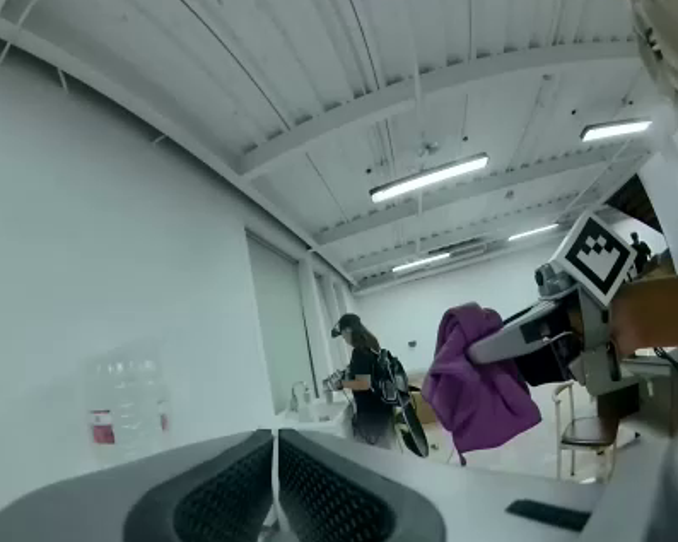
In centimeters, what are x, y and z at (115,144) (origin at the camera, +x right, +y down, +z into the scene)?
(-113.4, -73.2, 98.9)

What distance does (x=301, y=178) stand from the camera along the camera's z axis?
2.358 metres

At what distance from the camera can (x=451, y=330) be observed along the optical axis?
0.294m

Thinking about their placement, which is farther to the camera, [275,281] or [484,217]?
[484,217]

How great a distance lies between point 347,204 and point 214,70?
202.5 cm

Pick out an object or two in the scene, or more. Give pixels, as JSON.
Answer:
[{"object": "water dispenser", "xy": [123, 402]}]

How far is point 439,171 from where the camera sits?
2322 mm

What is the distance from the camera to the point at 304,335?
315.7 centimetres

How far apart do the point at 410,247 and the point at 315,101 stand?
3314 millimetres

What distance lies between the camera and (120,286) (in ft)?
2.785

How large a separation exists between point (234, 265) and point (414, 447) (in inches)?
76.40

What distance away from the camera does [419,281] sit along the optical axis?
16.521 ft

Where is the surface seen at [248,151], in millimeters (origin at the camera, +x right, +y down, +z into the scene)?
(-670, -965, 1878)

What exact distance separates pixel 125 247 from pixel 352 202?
2477mm

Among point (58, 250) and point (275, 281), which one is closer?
point (58, 250)

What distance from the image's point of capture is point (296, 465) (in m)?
0.081

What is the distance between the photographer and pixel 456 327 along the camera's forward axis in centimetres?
28.4

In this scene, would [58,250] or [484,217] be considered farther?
[484,217]
